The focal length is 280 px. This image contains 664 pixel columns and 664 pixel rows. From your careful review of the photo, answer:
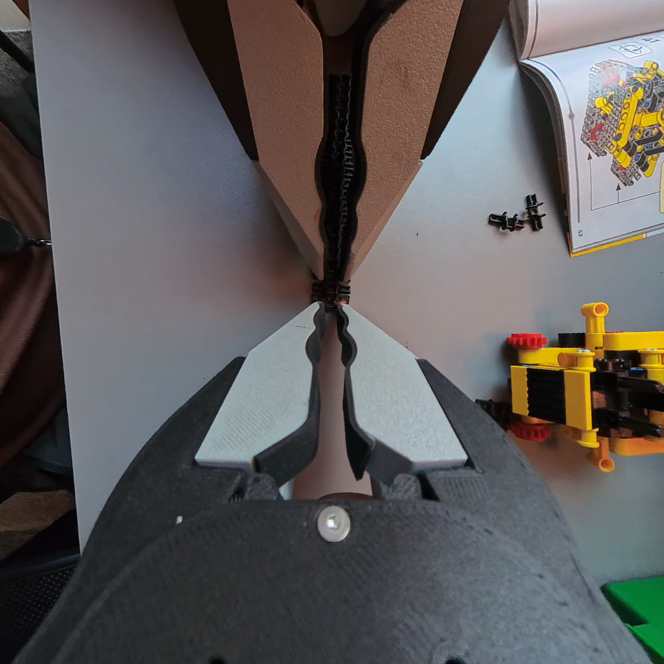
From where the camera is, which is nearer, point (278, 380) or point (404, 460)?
point (404, 460)

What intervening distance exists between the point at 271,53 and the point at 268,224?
7.8 centimetres

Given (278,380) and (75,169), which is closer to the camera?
(278,380)

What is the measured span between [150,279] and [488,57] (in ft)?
0.761

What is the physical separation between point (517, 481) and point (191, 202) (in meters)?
0.180

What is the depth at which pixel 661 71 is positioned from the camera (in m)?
0.152

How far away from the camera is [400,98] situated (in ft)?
0.297

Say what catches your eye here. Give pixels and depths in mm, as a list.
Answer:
- bench [144,251]: 149 mm
- black track strip [338,173]: 152 mm

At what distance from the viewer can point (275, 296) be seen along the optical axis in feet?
0.504

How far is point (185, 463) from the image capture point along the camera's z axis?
0.063 metres

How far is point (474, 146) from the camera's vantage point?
0.534 feet

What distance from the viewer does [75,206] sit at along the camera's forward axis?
0.481 feet

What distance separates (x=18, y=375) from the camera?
0.208 metres

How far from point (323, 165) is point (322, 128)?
0.211ft

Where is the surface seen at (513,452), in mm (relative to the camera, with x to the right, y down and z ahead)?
(43, 29, 66)

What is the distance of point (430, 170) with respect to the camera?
0.161 meters

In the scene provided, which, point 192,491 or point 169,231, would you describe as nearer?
point 192,491

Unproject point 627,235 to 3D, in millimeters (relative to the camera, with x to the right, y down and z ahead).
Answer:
(177, -58, 167)
